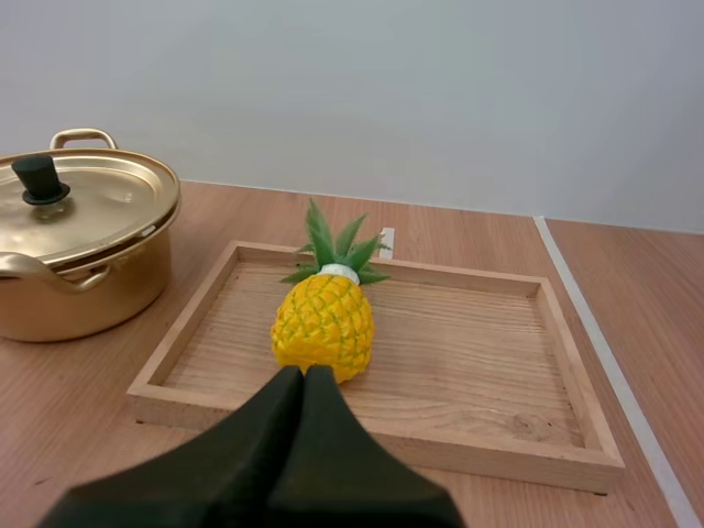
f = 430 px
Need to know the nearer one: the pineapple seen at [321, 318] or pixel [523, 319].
pineapple seen at [321, 318]
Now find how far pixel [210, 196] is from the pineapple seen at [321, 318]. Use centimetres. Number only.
30.1
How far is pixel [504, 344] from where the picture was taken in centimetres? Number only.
29.7
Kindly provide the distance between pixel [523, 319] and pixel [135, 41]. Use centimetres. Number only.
44.0
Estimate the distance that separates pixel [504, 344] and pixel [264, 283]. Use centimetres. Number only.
18.5
